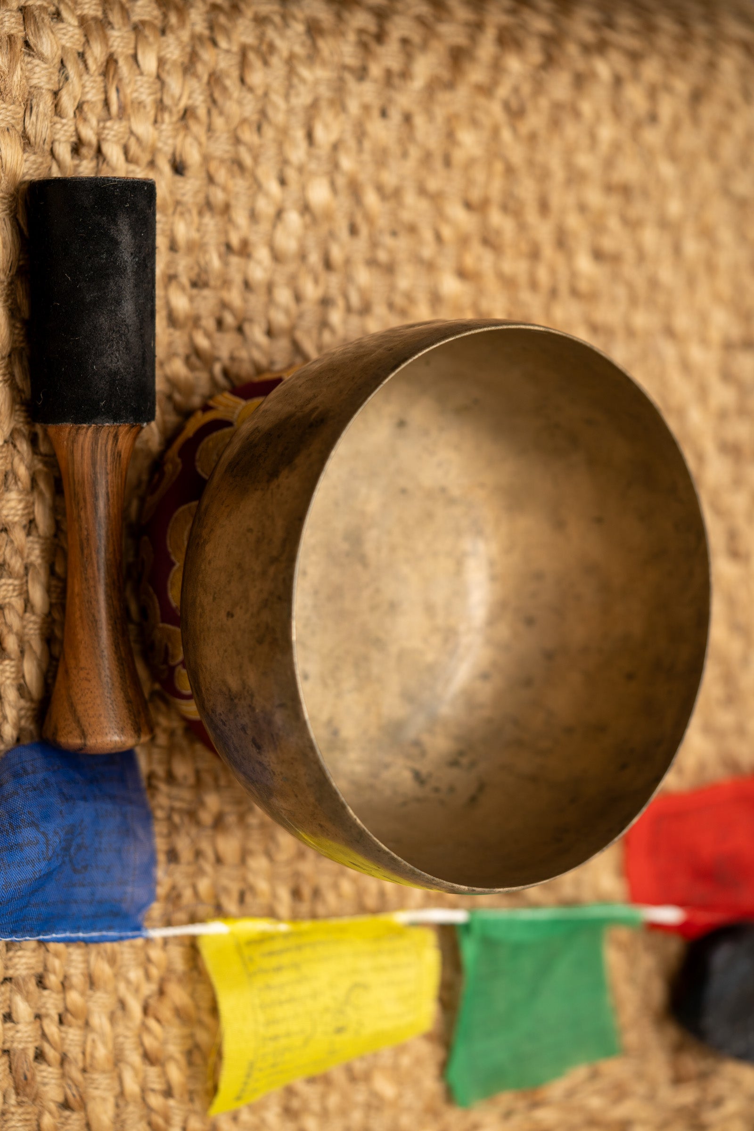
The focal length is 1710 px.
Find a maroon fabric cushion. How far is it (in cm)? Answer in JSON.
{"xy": [176, 529], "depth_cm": 48.8}
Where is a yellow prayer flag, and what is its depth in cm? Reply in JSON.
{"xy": [315, 996], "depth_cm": 51.7}
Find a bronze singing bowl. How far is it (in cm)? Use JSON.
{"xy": [448, 602], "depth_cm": 54.2}
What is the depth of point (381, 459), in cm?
53.1
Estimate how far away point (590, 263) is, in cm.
59.2
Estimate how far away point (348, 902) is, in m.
0.546
